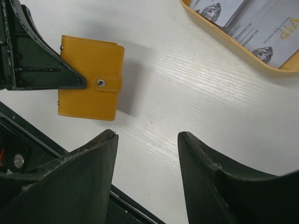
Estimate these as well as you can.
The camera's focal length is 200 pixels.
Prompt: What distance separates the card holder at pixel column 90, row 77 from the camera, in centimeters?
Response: 26.2 cm

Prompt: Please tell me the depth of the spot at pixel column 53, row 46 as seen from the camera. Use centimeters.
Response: 39.7 cm

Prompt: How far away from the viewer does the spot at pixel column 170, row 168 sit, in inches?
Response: 11.5 in

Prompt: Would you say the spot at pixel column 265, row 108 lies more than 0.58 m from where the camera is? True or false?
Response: false

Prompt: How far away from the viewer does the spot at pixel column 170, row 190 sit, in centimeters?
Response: 29.1 cm

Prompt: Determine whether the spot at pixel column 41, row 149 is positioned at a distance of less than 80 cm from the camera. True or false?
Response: true

